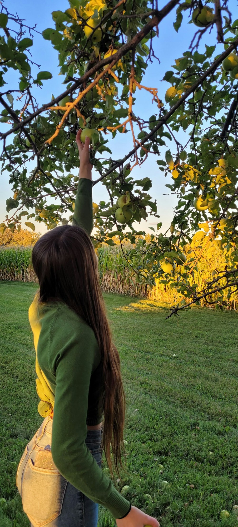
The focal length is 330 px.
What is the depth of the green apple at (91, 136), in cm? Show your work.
Opposite edges: (80, 136), (100, 136)
Real span ≈ 6.4 cm
Apparent span = 100 − 80 = 20 px
Depth = focal length × real span / apparent span = 330 × 6.4 / 20 = 105.6 cm
